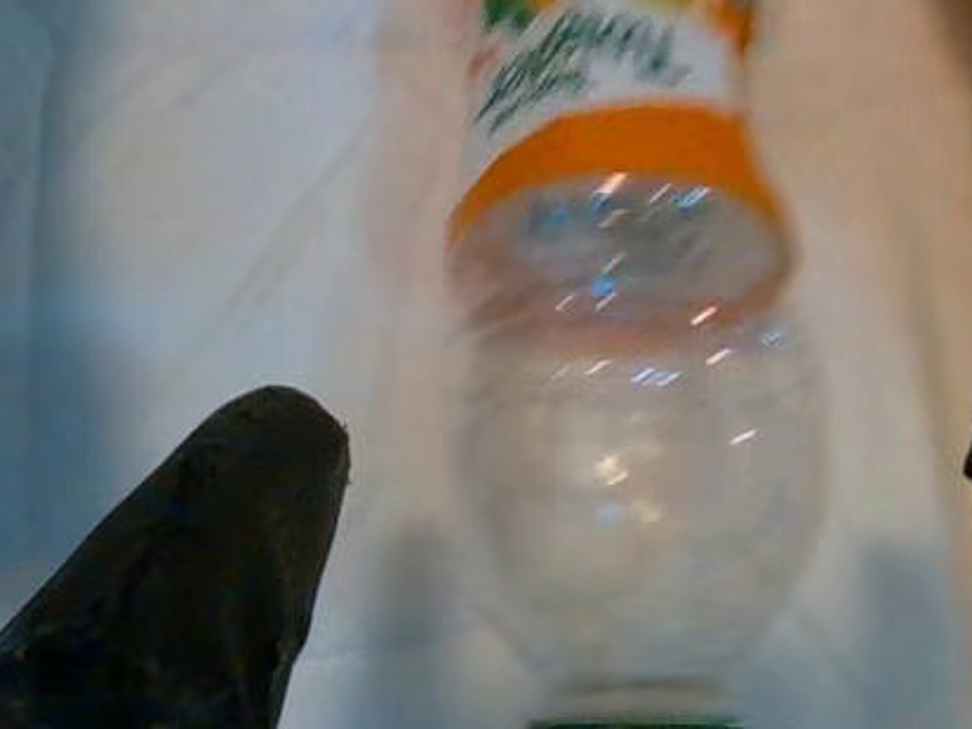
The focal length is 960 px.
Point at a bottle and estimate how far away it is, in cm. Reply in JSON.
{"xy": [636, 384], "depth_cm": 13.7}
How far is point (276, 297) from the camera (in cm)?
16.3
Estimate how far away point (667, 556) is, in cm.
13.4
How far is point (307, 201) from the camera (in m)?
0.169
